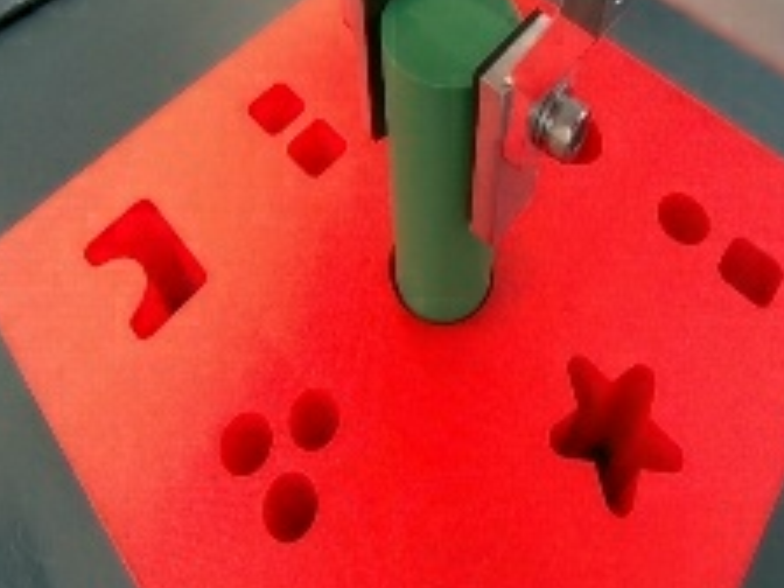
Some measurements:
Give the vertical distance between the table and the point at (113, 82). ~0mm
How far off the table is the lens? ~199mm
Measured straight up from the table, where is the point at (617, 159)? ~49mm
